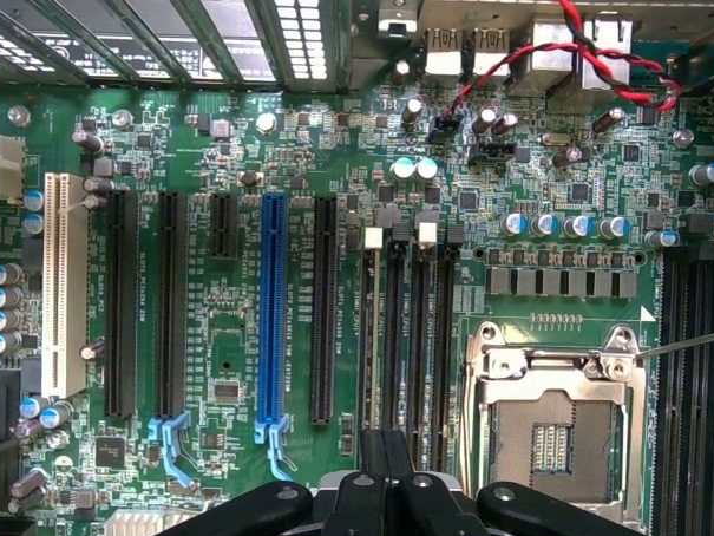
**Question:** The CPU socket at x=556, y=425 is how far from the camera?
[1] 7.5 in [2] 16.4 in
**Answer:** [1] 7.5 in

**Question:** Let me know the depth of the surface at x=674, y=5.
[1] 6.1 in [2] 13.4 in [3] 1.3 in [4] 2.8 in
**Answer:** [1] 6.1 in

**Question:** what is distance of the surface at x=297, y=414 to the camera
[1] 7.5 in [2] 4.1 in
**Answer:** [1] 7.5 in

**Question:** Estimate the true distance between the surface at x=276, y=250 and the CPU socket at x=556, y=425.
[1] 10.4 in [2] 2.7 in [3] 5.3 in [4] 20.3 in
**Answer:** [3] 5.3 in

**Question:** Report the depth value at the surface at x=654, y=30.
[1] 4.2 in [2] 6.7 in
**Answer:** [2] 6.7 in

